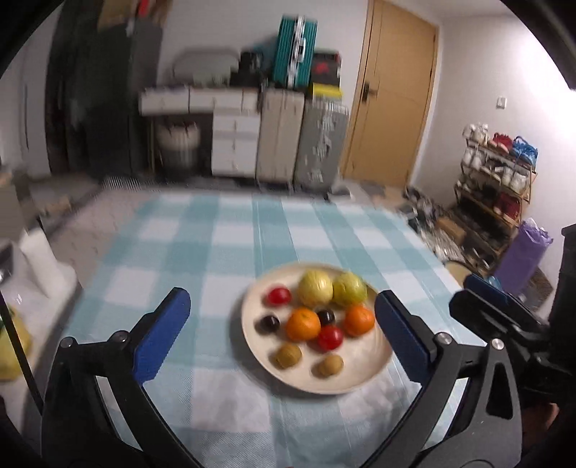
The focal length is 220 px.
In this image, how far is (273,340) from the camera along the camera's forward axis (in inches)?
11.49

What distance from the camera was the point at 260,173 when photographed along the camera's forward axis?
2.07 meters

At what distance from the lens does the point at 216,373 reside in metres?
0.23

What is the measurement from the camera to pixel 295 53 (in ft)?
5.32

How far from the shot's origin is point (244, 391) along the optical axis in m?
0.22

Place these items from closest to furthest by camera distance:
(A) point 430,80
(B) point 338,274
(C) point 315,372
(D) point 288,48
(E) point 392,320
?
(E) point 392,320 < (C) point 315,372 < (B) point 338,274 < (D) point 288,48 < (A) point 430,80

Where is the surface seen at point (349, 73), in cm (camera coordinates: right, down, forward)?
(81.0, -184.5, 213.6)

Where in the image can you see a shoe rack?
(497, 173)

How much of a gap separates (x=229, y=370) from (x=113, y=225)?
1.57m

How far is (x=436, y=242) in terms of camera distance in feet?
5.23

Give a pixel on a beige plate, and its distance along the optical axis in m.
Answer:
(364,374), 0.240 m

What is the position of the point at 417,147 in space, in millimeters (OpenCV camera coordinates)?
(2015, -1163, 2711)

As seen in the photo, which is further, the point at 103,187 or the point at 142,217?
the point at 103,187

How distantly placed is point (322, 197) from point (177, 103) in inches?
67.33

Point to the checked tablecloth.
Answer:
(216,252)

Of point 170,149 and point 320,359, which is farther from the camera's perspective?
point 170,149

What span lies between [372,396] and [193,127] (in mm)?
2293

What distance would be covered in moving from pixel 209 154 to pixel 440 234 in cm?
235.8

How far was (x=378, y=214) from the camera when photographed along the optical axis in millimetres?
721

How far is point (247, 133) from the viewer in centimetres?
186.4
